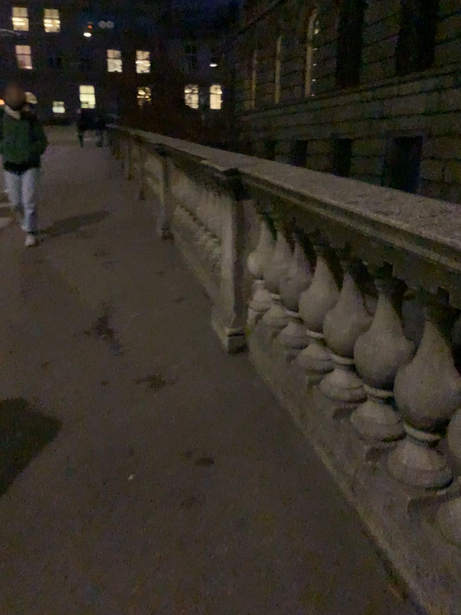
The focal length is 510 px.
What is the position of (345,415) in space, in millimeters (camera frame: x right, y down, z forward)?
(440, 434, 1948)

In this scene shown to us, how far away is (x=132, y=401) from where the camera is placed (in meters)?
2.53

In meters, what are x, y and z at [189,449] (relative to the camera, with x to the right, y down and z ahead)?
(-0.17, 0.62, 2.16)

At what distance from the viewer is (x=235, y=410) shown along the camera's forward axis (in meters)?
2.44

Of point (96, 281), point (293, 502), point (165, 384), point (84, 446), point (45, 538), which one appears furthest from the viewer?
point (96, 281)

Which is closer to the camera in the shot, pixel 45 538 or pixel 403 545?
pixel 403 545

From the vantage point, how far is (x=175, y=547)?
65.3 inches

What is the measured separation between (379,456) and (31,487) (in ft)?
4.20

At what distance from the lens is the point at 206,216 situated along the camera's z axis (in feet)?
14.1

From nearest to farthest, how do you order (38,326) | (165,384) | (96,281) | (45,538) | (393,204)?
(393,204), (45,538), (165,384), (38,326), (96,281)

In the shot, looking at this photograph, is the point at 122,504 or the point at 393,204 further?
the point at 122,504

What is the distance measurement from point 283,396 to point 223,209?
112 centimetres

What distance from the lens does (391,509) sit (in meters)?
1.56

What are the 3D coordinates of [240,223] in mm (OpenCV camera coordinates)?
(59, -429, 2855)

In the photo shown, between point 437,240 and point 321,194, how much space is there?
2.16 feet

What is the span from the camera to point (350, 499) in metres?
1.79

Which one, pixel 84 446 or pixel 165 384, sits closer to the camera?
pixel 84 446

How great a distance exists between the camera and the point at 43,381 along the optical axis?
2734 mm

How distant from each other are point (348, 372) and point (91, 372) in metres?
1.51

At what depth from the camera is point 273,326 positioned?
2.64m

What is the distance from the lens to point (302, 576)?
154cm

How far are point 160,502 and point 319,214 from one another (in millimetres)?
1171

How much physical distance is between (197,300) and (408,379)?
250cm
